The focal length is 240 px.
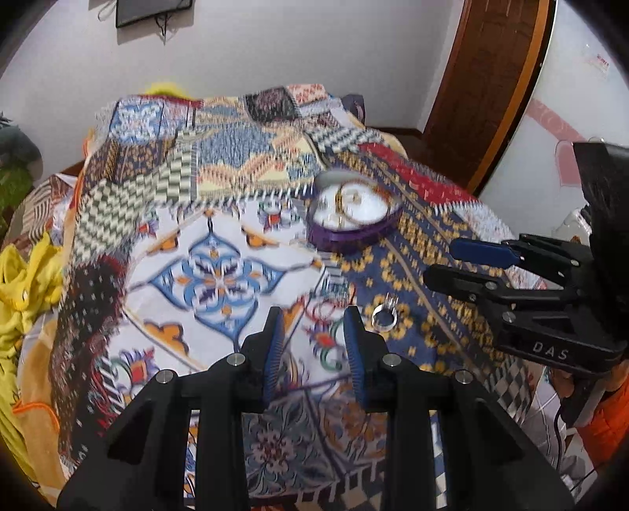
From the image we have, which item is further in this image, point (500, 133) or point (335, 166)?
point (500, 133)

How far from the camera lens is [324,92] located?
67.8 centimetres

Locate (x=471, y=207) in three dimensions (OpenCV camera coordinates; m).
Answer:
(0.237, -0.070, 0.306)

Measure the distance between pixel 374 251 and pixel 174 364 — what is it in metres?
0.199

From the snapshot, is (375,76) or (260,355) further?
(375,76)

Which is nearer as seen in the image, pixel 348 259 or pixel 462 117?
pixel 348 259

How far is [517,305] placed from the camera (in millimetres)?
90

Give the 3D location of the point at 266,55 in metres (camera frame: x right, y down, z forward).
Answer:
(-0.278, -1.129, 1.012)

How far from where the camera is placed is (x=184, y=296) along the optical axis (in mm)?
164

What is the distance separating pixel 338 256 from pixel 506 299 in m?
0.161

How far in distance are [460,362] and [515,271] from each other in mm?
166

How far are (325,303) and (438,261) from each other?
12.6cm

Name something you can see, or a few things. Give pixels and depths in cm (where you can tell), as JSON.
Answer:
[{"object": "purple heart-shaped box", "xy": [355, 219]}, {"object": "bright patchwork blanket", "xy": [220, 219], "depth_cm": 24.0}, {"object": "small silver ring", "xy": [384, 315]}]

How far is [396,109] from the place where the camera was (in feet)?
5.622

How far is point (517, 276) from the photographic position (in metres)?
0.223

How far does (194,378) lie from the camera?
0.226ft

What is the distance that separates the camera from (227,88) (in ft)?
3.548

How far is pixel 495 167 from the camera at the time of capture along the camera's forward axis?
92.0 centimetres
